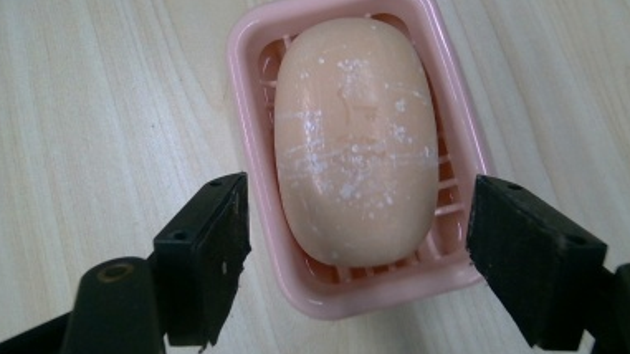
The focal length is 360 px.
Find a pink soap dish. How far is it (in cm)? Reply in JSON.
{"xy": [333, 291], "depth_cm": 13.0}
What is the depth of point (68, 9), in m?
0.18
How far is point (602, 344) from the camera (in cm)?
6.1
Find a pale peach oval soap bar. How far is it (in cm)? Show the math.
Position in the image: (356, 157)
Edge pixels: (356, 19), (356, 265)
Apparent size = 265 − 19 = 246 px
True size ≈ 8.9 cm
Depth = focal length × true size ÷ apparent size = 360 × 8.9 ÷ 246 = 13.0 cm
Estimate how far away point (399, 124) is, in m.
0.12
